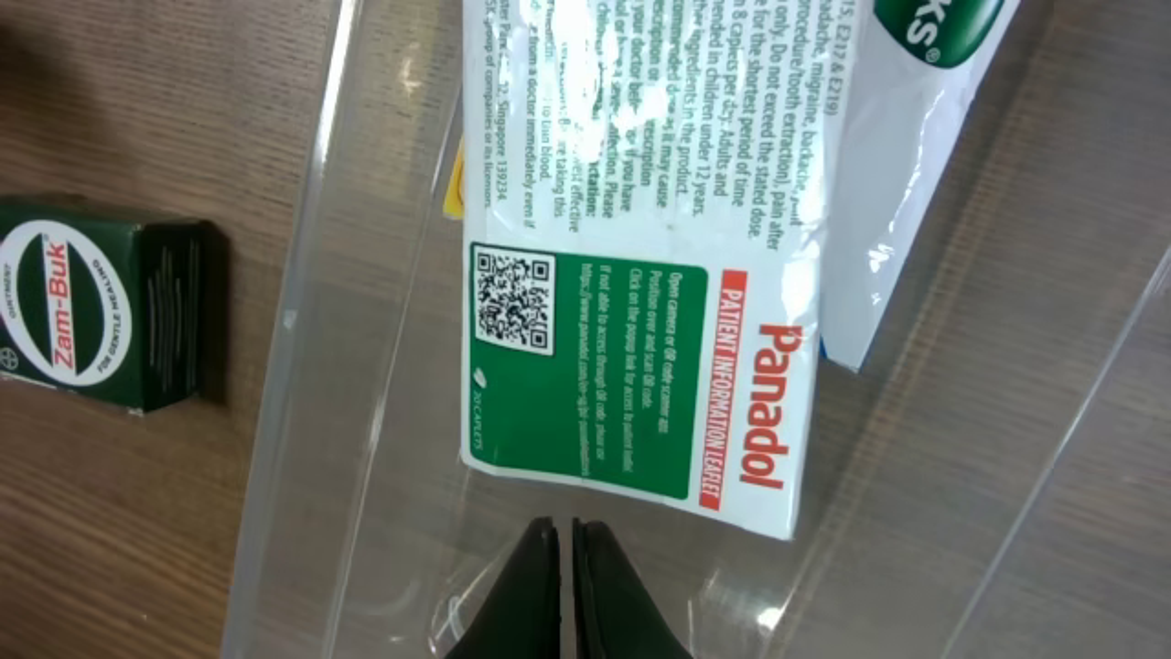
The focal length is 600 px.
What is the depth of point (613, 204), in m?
0.074
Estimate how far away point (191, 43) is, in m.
0.199
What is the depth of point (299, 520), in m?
0.223
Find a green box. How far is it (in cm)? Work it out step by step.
Position in the image: (103, 286)
Endpoints: (95, 397), (104, 207)
Size in the image = √((104 - 95)² + (397 - 207)²) = 190 px
Real size ≈ 6.5 cm
Depth = focal length × real size / size in the image = 600 × 6.5 / 190 = 20.5 cm
